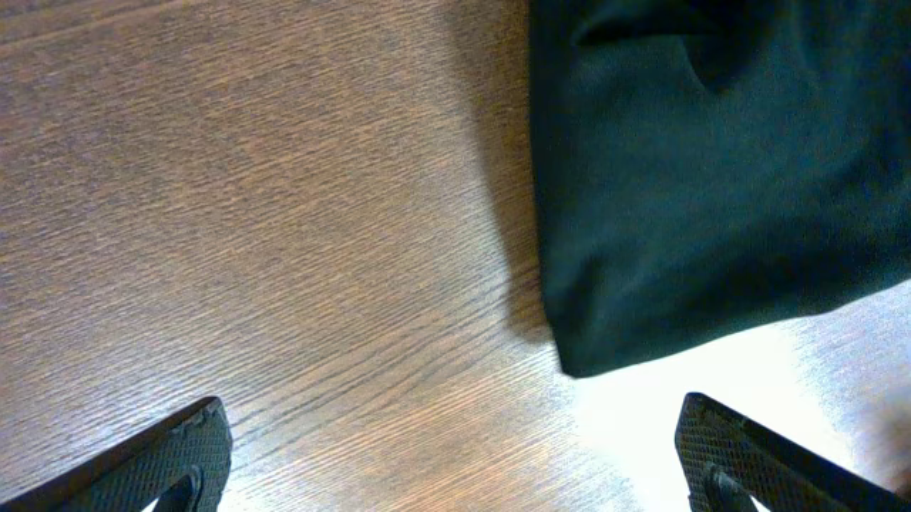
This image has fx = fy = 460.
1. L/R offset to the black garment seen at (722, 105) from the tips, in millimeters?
Something like 105 millimeters to the right.
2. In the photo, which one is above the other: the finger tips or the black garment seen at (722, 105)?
In the photo, the black garment seen at (722, 105) is above the finger tips.
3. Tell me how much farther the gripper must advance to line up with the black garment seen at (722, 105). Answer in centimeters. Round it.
That'd be 12 centimeters.
